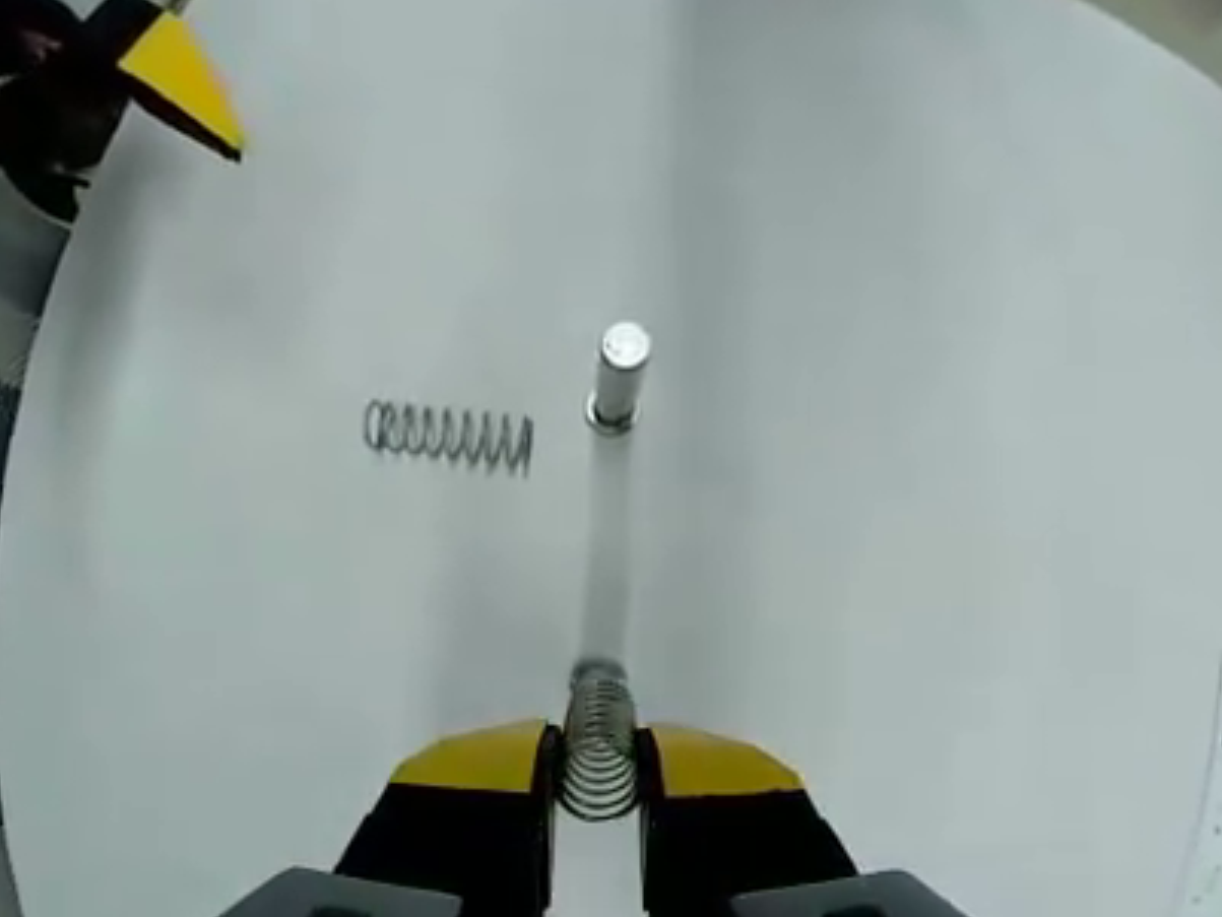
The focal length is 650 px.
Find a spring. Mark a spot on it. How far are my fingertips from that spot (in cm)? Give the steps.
Where the fingertips would meet: at (604, 746), depth ≈ 12.5 cm
Spring: at (470, 437), depth ≈ 20.3 cm
Forward = object depth − fingertip depth = 20.3 − 12.5 = 7.8 cm
Right of the fingertips ≈ -4.0 cm
Down from the fingertips ≈ -6.6 cm
Total distance = √(forward² + right² + down²) = √(7.8² + (-4.0)² + (-6.6)²) = 11.0 cm
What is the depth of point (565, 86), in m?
0.23
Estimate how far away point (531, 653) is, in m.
0.19
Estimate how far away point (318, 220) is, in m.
0.22
